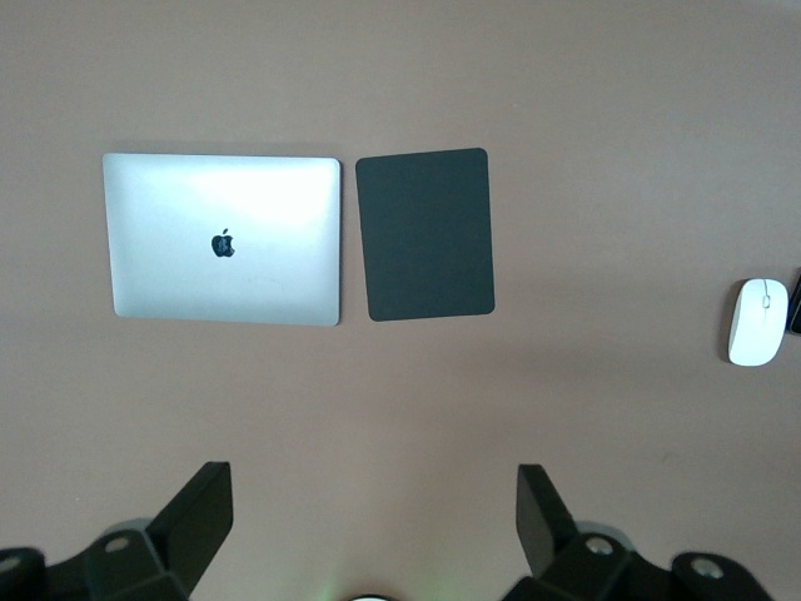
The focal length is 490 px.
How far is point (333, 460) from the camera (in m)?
0.679
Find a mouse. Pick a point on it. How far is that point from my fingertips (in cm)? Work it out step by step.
Where the fingertips would meet: pixel (374, 489), depth ≈ 16.4 cm
Mouse: pixel (759, 321), depth ≈ 59.5 cm
Ahead = object depth - fingertip depth = 59.5 - 16.4 = 43.1 cm
Right of the fingertips ≈ 44.9 cm
Down from the fingertips ≈ -4.3 cm
Straight-line distance = √(ahead² + right² + down²) = √(43.1² + 44.9² + (-4.3)²) = 62.4 cm
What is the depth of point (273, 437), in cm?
67.7
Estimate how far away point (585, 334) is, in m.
0.632
